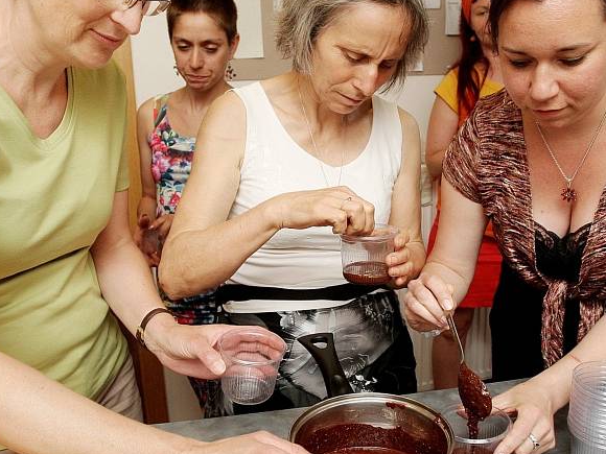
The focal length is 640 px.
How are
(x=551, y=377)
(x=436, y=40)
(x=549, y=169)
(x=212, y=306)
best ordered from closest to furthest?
1. (x=551, y=377)
2. (x=549, y=169)
3. (x=212, y=306)
4. (x=436, y=40)

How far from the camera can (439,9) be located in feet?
9.87

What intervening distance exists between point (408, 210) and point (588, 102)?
55 cm

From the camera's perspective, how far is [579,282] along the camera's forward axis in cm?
144

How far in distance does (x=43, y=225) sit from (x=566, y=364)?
1031 millimetres

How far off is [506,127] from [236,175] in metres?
0.66

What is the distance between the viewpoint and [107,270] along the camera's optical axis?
145 cm

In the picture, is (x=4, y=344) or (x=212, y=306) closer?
(x=4, y=344)

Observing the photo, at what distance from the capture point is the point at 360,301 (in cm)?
160

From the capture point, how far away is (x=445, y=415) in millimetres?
1098

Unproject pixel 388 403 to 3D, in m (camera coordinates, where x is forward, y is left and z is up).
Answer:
(1.04, -0.14, -0.29)

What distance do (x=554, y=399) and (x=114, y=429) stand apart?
781mm

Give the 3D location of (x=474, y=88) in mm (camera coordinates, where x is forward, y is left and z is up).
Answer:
(2797, -759, 613)

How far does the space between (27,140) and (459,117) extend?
6.73 ft

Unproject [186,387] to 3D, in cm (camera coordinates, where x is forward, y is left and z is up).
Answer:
(301, 54, -75)

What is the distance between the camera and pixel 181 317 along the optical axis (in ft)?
7.65

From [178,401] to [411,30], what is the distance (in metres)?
2.15

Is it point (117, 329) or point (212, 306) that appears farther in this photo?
point (212, 306)

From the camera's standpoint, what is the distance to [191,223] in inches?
58.8

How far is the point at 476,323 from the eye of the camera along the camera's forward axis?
326 cm

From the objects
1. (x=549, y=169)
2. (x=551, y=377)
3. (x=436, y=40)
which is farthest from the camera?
(x=436, y=40)

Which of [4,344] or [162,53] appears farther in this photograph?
[162,53]

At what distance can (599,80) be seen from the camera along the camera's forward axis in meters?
1.25
